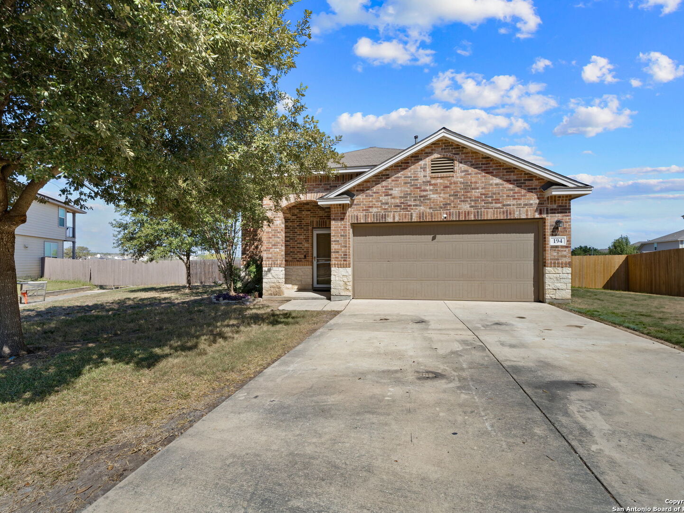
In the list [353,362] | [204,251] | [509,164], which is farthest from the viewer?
[204,251]

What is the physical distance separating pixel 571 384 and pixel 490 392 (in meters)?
1.07

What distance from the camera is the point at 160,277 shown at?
2461 centimetres

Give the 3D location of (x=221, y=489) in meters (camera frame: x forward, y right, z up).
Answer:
(2.69, -0.82, -1.58)

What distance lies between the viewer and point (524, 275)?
1250cm

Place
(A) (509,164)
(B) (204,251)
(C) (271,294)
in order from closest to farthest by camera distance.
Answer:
(A) (509,164) → (C) (271,294) → (B) (204,251)

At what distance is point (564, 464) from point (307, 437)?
200 cm

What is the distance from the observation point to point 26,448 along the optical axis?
3.33 metres

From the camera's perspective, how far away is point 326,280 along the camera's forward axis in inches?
625

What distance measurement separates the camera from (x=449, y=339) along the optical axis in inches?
283

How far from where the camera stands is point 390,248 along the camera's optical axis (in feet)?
43.1

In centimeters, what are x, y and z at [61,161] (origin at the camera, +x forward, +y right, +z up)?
(445, -319, 108)

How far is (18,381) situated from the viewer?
4966 millimetres

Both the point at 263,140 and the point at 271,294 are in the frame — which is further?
the point at 271,294

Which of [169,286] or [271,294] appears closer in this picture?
[271,294]

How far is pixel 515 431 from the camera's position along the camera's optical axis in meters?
3.57

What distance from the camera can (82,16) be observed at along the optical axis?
4.49m

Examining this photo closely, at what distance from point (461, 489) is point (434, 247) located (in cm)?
1053

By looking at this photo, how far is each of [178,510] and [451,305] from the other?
10188 mm

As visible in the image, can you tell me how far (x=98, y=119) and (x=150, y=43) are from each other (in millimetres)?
1131

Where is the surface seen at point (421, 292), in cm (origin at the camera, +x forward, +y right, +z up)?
(1288, 255, -117)

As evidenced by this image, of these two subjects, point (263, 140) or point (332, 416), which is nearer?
point (332, 416)

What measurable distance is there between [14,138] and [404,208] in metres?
10.1
